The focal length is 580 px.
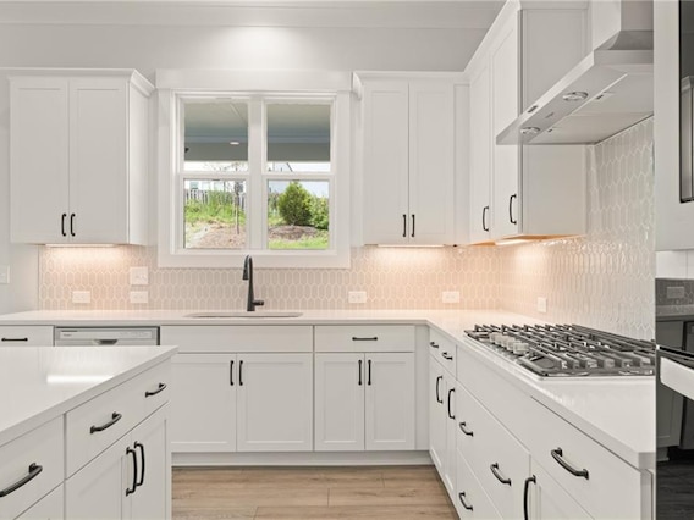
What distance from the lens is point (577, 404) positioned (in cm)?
134

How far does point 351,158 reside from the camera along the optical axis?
4191 millimetres

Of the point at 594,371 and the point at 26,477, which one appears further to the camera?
the point at 594,371

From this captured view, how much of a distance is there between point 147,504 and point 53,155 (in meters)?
2.70

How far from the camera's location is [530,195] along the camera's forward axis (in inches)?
110

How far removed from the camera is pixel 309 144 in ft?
14.2

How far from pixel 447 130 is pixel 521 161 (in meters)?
1.21

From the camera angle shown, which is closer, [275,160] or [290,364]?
[290,364]

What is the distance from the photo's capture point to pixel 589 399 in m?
1.39

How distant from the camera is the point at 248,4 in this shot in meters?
4.10

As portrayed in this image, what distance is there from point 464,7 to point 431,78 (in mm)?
665

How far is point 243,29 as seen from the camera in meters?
4.20

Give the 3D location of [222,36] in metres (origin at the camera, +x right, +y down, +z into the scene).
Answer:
(-0.89, -1.62, 4.21)

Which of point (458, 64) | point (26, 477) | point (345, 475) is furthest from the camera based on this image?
point (458, 64)

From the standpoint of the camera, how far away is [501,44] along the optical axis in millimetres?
3008

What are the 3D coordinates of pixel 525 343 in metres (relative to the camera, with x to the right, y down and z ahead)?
(0.66, 0.31, 2.14)

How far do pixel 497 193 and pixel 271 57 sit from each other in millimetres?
2031

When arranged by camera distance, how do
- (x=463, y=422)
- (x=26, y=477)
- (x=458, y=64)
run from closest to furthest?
(x=26, y=477)
(x=463, y=422)
(x=458, y=64)

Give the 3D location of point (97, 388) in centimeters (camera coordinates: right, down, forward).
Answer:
(-67, 34, 156)

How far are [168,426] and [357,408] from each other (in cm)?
156

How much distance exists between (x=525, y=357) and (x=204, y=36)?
342cm

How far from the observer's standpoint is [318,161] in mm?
4313
